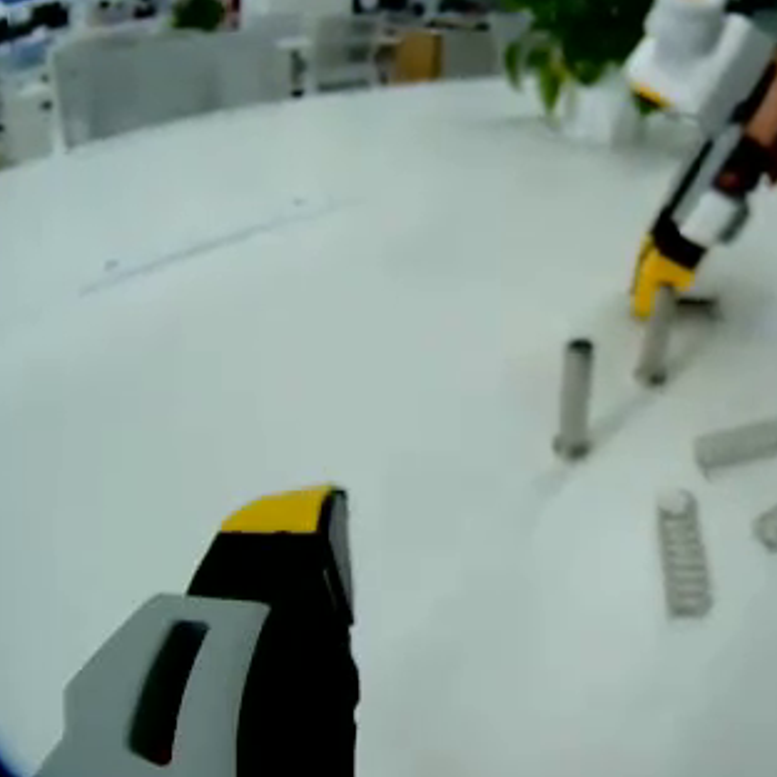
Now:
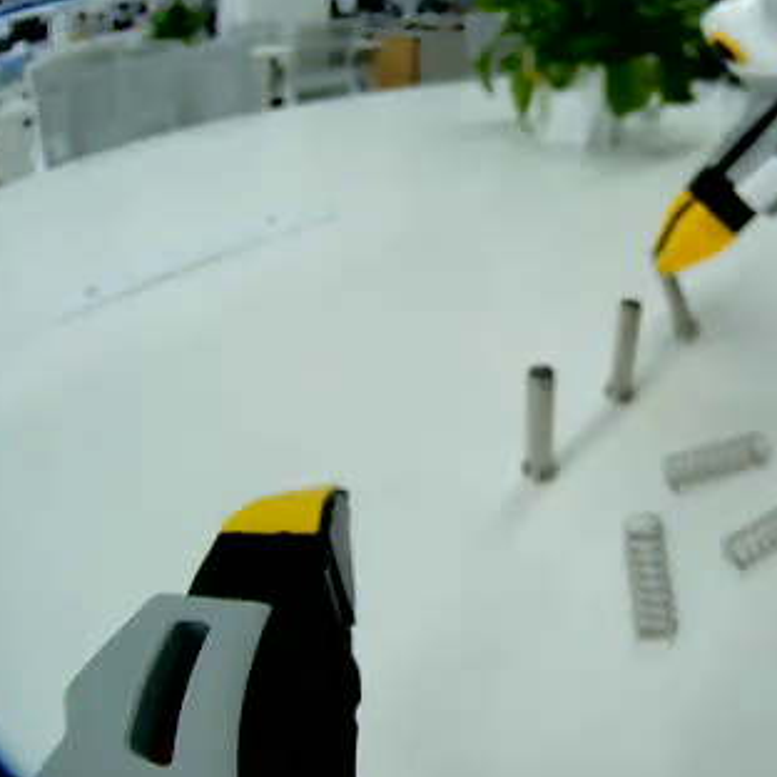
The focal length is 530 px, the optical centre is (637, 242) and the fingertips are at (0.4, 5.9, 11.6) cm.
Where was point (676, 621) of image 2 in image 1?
[709, 599]
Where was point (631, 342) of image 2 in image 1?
[664, 327]
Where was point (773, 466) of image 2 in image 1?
out of view
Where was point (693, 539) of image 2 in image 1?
[724, 519]
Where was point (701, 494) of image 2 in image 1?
[730, 476]
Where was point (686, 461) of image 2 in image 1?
[717, 443]
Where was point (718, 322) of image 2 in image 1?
[744, 313]
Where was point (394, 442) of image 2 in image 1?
[418, 421]
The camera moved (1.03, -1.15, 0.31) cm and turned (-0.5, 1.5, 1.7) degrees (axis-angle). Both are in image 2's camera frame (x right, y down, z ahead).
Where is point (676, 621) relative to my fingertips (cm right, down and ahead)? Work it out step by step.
Match in image 1: (709, 599)
Lens distortion: too large to triangulate
Estimated depth ≈ 15.7 cm
Right of the camera ≈ 1.4 cm
Down from the camera ≈ 13.8 cm
Offset = (right, down, depth) - fingertips = (1.4, 13.8, 15.7) - (0.4, 5.9, 11.6) = (1.0, 7.9, 4.1) cm
Between the fingers? no
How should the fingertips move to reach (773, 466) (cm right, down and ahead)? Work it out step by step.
Match in image 1: out of view, so can't triangulate
Estimated depth ≈ 24.0 cm
Right of the camera ≈ 6.7 cm
Down from the camera ≈ 11.1 cm
Offset = (right, down, depth) - fingertips = (6.7, 11.1, 24.0) - (0.4, 5.9, 11.6) = (6.3, 5.2, 12.4) cm
Between the fingers? no
